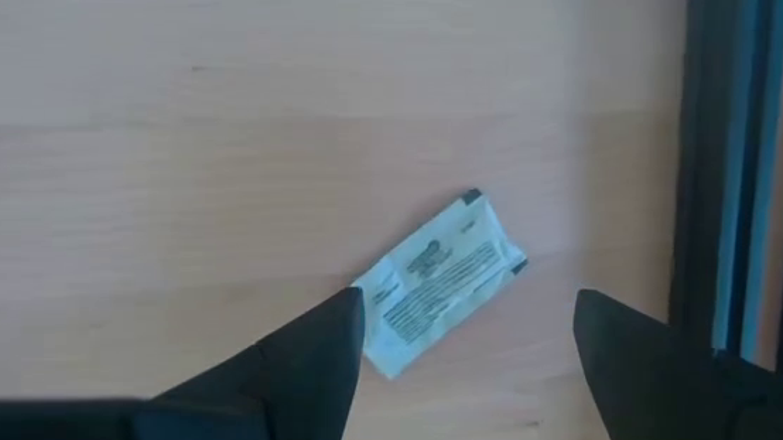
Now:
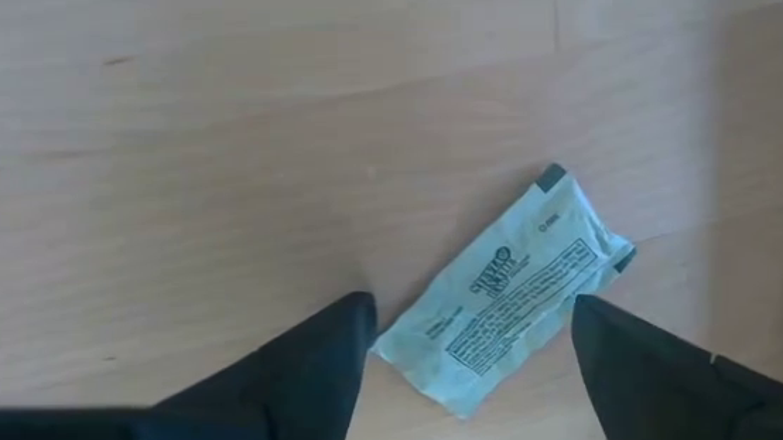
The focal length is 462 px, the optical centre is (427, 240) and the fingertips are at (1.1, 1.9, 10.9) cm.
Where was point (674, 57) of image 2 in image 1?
[555, 135]
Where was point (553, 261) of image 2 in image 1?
[469, 255]
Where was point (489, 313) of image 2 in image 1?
[419, 292]
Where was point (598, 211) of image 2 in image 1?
[502, 226]
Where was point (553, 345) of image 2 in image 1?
[464, 326]
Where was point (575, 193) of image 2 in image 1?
[487, 209]
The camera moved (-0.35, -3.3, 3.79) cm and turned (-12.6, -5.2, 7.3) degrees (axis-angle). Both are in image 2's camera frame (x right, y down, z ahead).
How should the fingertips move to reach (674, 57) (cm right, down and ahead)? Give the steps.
In image 1: (555, 135)
Lens distortion: small
Without the rotation = (555, 135) rotated by (12.6, 5.2, -7.3) degrees = (591, -5)
Disparity in x = 591 - 674 = -83 px
Pixels from centre = 591 - 427 = 164 px
Depth = (focal length * move right - pixels from centre * move ahead) / disparity = (462 * (-0.35) - 164 * 3.79) / (-83) = (-161.7 - 621.56) / (-83) = -783.26 / (-83) = 9.4 cm
Right of the camera = (x - centre x) * depth / focal length = (674 - 427) * 9.4 / 462 = 5.0 cm
Down from the camera = (y - centre y) * depth / focal length = (57 - 240) * 9.4 / 462 = -3.7 cm
From the fingertips = (right, down, depth) - fingertips = (5.0, -3.7, 9.4) - (1.1, 1.9, 10.9) = (3.9, -5.6, -1.5) cm
If I closed now, would that point be between the fingertips? no
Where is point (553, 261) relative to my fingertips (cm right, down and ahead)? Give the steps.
In image 1: (469, 255)
Lens distortion: small
Without the rotation = (469, 255) rotated by (12.6, 5.2, -7.3) degrees = (508, 144)
Disparity in y = 144 - 261 = -117 px
Pixels from centre = 144 - 240 = -96 px
Depth = (focal length * move down - pixels from centre * move ahead) / disparity = (462 * (-3.3) - (-96) * 3.79) / (-117) = (-1524.6 - (-363.84)) / (-117) = -1160.76 / (-117) = 9.9 cm
Right of the camera = (x - centre x) * depth / focal length = (553 - 427) * 9.9 / 462 = 2.7 cm
Down from the camera = (y - centre y) * depth / focal length = (261 - 240) * 9.9 / 462 = 0.5 cm
From the fingertips = (right, down, depth) - fingertips = (2.7, 0.5, 9.9) - (1.1, 1.9, 10.9) = (1.6, -1.4, -1.0) cm
If I closed now, would that point be between the fingertips? maybe
